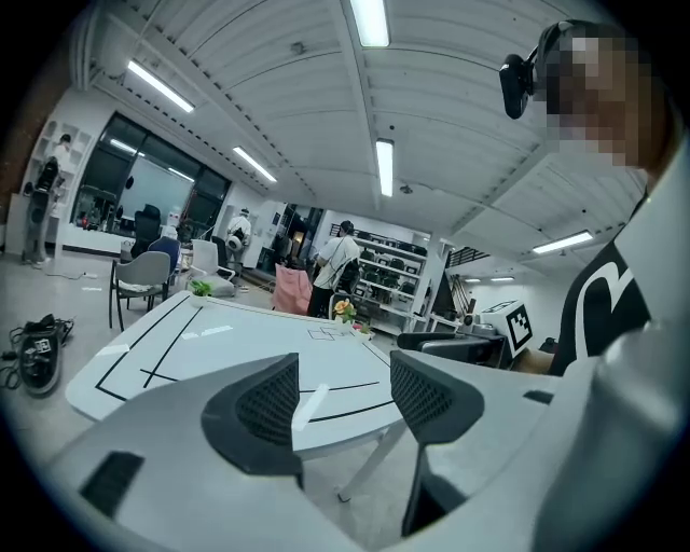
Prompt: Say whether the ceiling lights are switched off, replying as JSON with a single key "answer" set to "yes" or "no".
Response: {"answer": "no"}

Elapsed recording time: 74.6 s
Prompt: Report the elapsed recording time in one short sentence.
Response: The elapsed recording time is 74.6 s.

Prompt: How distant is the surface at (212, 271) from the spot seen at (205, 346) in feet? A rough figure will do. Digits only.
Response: 8

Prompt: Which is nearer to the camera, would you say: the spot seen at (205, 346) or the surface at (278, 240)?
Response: spot seen at (205, 346)

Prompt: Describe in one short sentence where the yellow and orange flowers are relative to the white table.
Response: The yellow and orange flowers are on the far edge of the white table.

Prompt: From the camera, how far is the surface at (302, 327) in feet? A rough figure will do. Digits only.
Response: 2

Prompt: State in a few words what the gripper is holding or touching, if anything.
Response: Nothing, the jaws are empty

